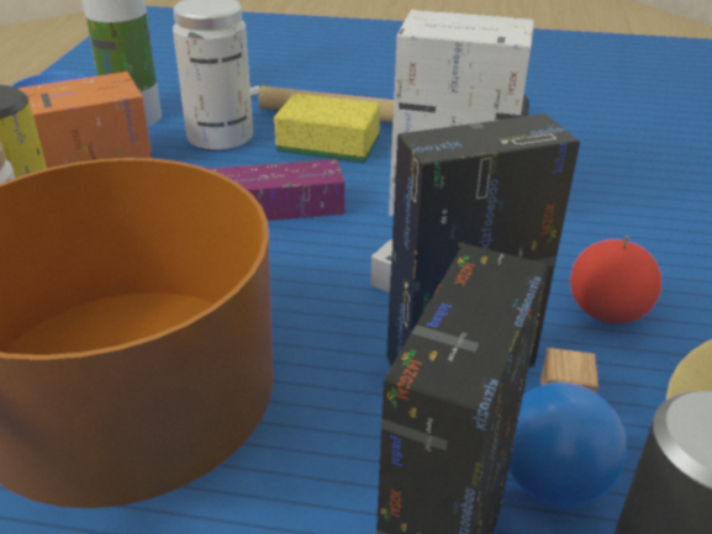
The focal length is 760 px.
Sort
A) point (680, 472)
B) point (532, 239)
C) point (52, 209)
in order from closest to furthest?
point (680, 472)
point (532, 239)
point (52, 209)

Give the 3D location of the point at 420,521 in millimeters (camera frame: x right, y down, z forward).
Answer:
(25, 100, 301)

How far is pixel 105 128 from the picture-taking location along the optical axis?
69.1 centimetres

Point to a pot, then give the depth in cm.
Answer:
[80, 295], 55.8 cm

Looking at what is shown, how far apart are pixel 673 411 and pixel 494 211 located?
0.16 meters

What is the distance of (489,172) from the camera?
0.41 metres

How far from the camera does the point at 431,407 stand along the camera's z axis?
0.26 m

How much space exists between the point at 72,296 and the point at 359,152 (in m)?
0.32

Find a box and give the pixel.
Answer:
(457,408)

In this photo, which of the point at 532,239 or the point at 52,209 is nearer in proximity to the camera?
the point at 532,239

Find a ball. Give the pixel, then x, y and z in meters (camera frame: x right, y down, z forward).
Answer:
(567, 445), at (0.108, 0.091, 0.391)

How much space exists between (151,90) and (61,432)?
503mm

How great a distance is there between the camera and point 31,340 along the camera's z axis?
529 millimetres

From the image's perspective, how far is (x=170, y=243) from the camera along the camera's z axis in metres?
0.55

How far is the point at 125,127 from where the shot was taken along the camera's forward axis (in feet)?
2.29

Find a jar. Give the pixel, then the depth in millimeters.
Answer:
(214, 72), 715 millimeters

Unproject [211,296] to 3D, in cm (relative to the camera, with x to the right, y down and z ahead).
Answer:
(-10.7, 2.2, 56.3)

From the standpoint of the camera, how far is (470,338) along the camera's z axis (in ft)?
0.93

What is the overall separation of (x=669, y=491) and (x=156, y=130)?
2.149 feet

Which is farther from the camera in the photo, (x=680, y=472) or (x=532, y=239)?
(x=532, y=239)

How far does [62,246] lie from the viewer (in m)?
0.53
